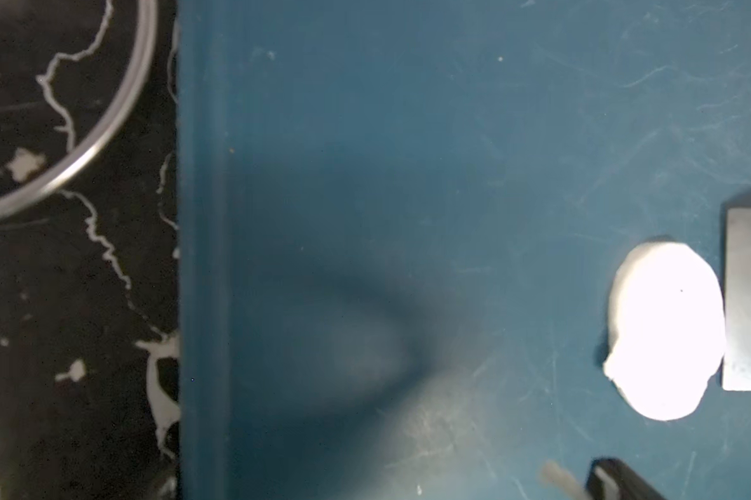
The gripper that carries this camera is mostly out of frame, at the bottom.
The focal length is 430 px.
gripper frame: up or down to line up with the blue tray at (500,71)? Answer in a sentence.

For pointing at the blue tray at (500,71), the required vertical shift in gripper coordinates is up.

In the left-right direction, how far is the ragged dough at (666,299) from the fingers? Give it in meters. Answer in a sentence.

In the left-right direction, the ragged dough at (666,299) is displaced from the claw by 0.100 m to the right.

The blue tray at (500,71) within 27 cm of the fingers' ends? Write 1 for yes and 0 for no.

1

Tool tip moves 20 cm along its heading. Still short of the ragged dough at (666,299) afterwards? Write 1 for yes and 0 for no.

0

